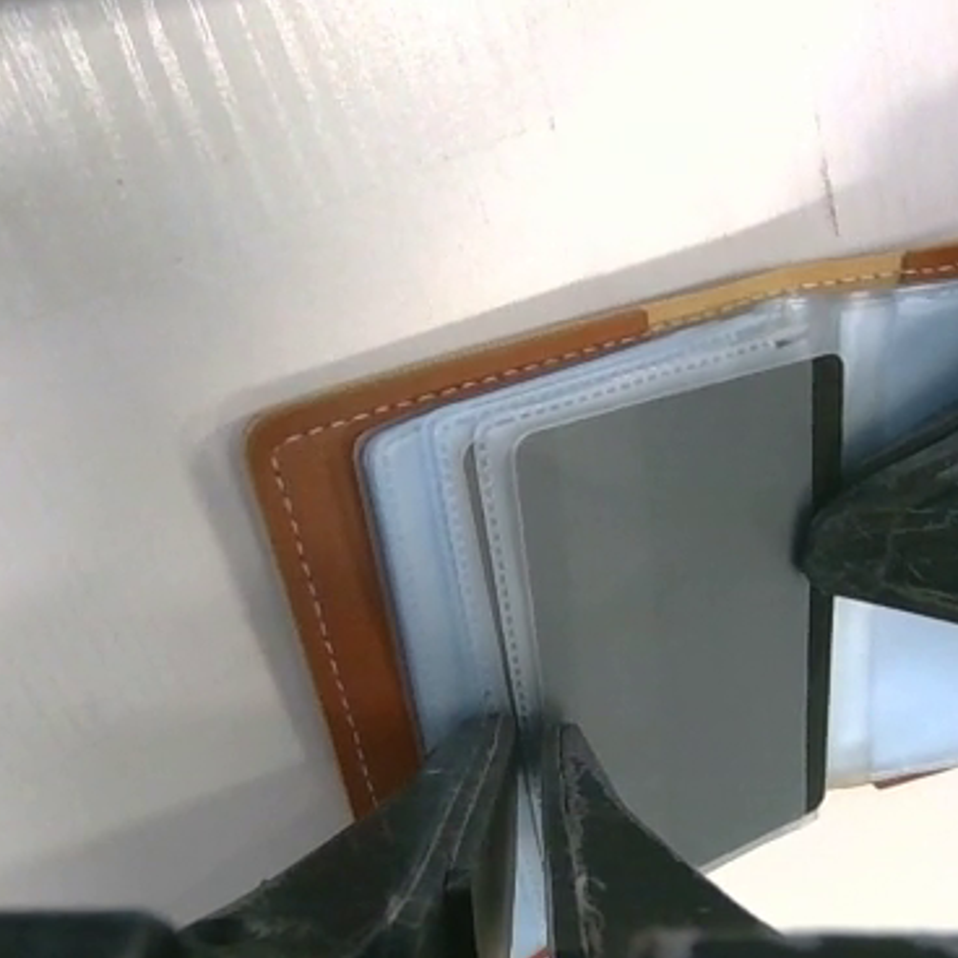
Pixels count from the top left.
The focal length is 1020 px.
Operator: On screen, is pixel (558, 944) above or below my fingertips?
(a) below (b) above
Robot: (a) below
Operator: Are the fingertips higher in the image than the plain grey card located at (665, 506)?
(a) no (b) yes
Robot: (a) no
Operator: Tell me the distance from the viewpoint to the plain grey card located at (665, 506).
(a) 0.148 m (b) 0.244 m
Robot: (a) 0.148 m
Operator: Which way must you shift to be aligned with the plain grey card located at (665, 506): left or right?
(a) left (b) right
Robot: (b) right
